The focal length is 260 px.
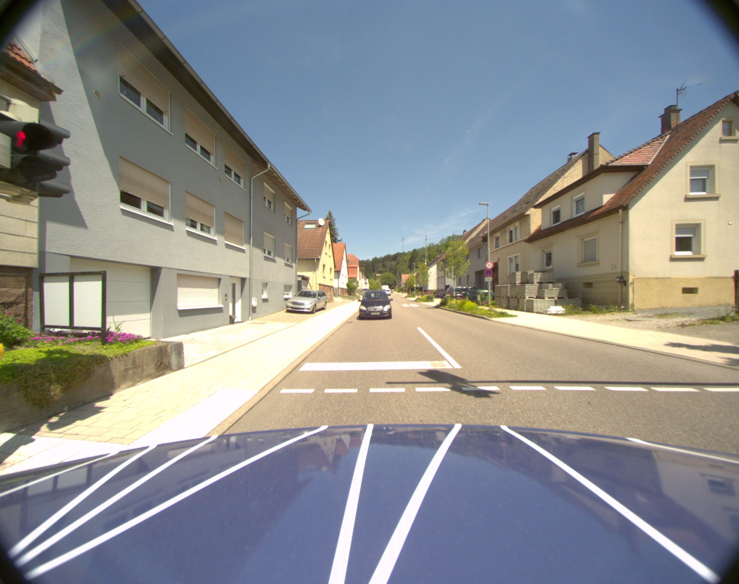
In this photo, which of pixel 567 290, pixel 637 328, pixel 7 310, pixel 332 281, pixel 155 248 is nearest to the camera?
pixel 7 310

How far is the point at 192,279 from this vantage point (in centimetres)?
890

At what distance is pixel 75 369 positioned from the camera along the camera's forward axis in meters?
3.38

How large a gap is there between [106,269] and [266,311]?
8.04 metres

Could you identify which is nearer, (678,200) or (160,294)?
(160,294)

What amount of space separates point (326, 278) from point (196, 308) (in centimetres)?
2033

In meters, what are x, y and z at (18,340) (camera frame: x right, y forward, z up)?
(-5.27, 3.88, -0.68)

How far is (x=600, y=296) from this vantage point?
1392 cm

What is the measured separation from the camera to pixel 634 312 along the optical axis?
12194 mm

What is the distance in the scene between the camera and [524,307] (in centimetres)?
1580

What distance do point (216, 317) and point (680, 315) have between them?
61.7 feet

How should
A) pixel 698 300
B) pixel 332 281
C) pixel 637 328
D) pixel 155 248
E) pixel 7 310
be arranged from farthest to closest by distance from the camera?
1. pixel 332 281
2. pixel 698 300
3. pixel 637 328
4. pixel 155 248
5. pixel 7 310

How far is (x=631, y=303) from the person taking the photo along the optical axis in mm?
12224

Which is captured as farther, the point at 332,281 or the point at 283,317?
the point at 332,281

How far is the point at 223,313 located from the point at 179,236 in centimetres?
349

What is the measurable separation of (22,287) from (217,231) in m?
5.94

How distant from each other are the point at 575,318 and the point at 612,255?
405 cm

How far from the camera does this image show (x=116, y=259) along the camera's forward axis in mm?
6297

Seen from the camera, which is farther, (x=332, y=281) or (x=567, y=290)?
(x=332, y=281)

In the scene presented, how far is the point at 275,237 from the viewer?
51.3 ft

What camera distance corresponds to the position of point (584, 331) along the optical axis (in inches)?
363

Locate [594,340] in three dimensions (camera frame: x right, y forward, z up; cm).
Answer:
(681, 790, -138)

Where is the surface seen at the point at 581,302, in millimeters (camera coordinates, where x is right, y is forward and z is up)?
(11555, 14258, -398)
